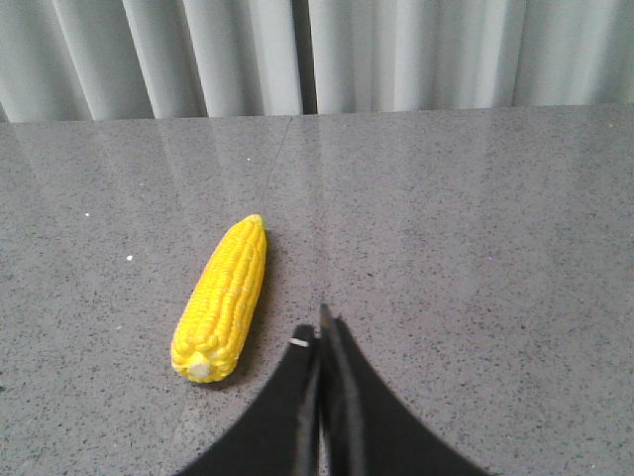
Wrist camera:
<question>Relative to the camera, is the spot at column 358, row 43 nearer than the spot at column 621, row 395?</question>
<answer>No</answer>
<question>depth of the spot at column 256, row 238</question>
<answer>About 41.8 centimeters</answer>
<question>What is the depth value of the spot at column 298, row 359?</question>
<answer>About 9.3 centimeters</answer>
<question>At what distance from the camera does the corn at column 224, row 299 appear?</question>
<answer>About 34.5 centimeters</answer>
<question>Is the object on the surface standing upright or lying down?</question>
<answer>Lying down</answer>
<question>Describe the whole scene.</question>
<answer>A yellow object that looks like an ear of corn lies on a speckled grey surface. A dark, blurry shape, likely part of the gripper, comes up from the bottom edge of the view. Pale vertical panels run along the back.</answer>
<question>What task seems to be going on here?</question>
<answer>The gripper seems to be approaching an object on the speckled surface, perhaps to pick it up.</answer>
